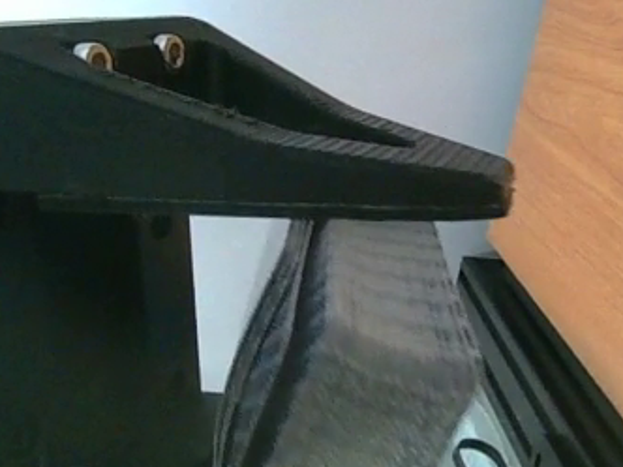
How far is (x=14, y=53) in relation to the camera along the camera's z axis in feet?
0.320

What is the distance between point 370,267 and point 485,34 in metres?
0.466

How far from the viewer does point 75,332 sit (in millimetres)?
130

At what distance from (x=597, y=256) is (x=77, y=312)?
0.308 m

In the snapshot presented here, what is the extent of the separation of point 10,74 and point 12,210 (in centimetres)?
2.5

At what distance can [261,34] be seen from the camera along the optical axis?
1.679ft

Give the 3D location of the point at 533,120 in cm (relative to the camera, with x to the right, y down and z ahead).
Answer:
(14.3, -7.2, 46.6)

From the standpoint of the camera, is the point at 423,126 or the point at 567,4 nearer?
the point at 567,4

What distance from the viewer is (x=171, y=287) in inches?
6.05

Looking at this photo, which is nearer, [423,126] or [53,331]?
[53,331]

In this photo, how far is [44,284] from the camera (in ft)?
0.404

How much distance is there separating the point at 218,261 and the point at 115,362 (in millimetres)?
441

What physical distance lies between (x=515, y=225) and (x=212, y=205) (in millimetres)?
408

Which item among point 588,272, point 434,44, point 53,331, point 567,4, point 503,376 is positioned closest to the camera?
point 53,331

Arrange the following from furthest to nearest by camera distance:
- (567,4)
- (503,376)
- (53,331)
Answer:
(503,376) → (567,4) → (53,331)

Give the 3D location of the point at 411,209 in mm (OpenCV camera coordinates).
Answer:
(14, -3, 98)

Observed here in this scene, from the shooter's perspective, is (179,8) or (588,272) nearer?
(588,272)

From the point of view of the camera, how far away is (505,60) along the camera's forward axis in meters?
0.524

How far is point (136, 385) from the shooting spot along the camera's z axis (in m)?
0.144

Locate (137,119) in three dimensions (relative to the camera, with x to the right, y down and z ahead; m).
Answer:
(-0.022, -0.015, 0.097)

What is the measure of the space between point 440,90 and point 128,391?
1.417ft

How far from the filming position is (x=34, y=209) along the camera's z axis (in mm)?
118

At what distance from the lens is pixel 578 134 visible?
0.406 metres
